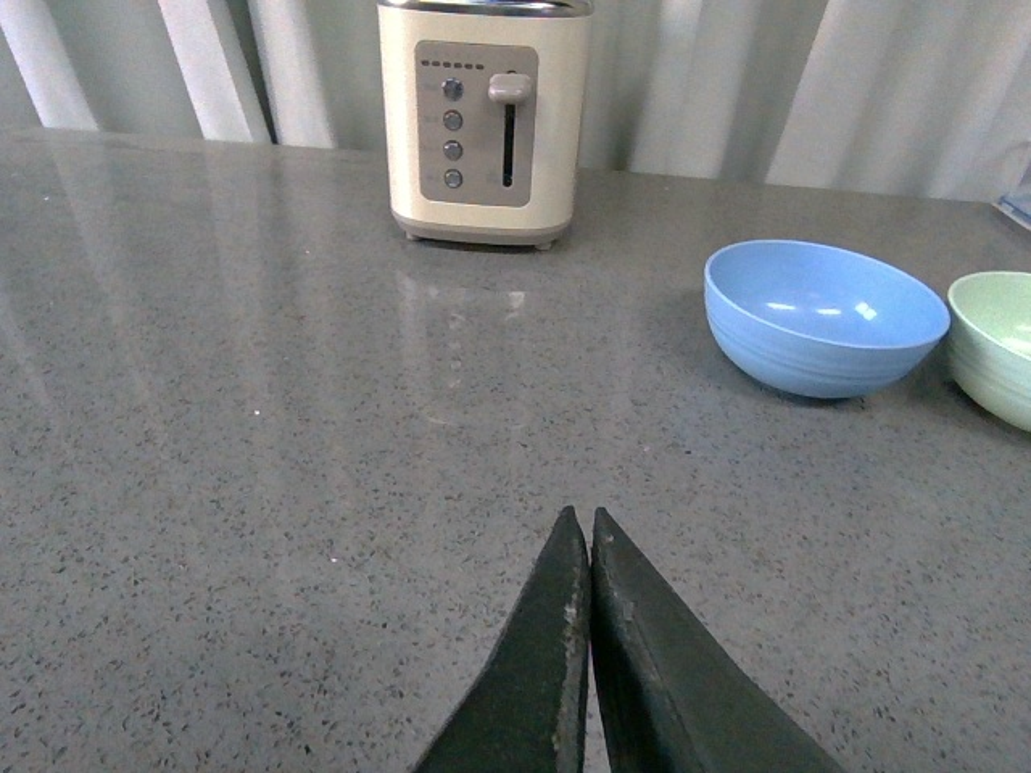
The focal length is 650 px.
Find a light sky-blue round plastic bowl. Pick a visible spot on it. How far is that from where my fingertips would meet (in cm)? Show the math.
Where the fingertips would meet: at (571, 531), depth ≈ 10.2 cm
Light sky-blue round plastic bowl: at (825, 314), depth ≈ 41.9 cm
Forward = object depth - fingertip depth = 41.9 - 10.2 = 31.7 cm
Right of the fingertips ≈ 19.4 cm
Down from the fingertips ≈ -7.5 cm
Total distance = √(forward² + right² + down²) = √(31.7² + 19.4² + (-7.5)²) = 37.9 cm
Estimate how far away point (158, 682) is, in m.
0.221
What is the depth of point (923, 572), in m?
0.274
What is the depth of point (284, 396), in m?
0.358
